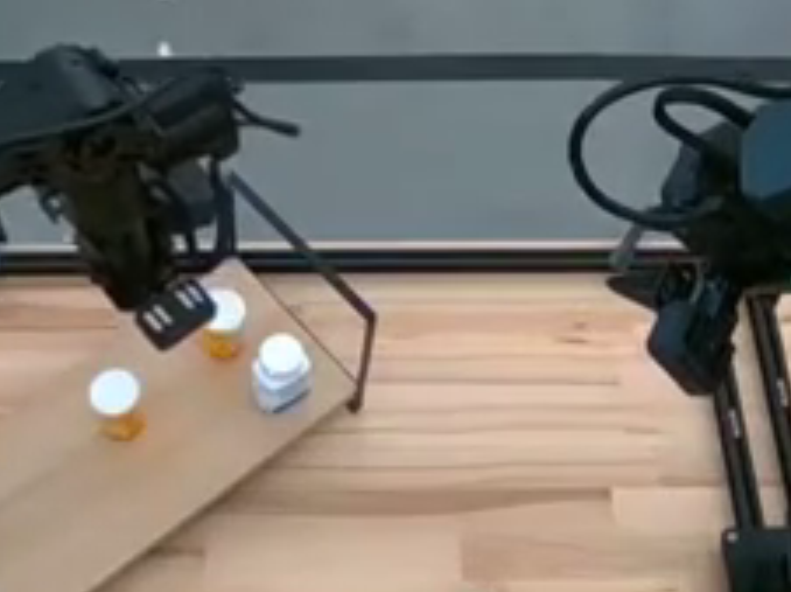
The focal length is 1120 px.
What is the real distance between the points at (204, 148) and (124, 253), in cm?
10.2
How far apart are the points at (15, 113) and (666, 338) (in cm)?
41.8
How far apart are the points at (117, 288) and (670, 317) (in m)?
0.438
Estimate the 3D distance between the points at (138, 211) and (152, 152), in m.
0.069
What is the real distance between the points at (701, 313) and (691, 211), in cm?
6.2
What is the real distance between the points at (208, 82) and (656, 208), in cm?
31.3
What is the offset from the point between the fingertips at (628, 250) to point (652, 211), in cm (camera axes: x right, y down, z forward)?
1.3, -2.3, -1.0
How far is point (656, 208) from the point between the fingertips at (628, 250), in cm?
3.1
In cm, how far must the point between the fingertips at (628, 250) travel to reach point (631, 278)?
4.2
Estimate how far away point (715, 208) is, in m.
0.581
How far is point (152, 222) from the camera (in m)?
0.840
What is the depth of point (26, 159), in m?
0.705
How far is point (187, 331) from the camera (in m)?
0.841
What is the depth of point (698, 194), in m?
0.593
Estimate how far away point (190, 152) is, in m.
0.790
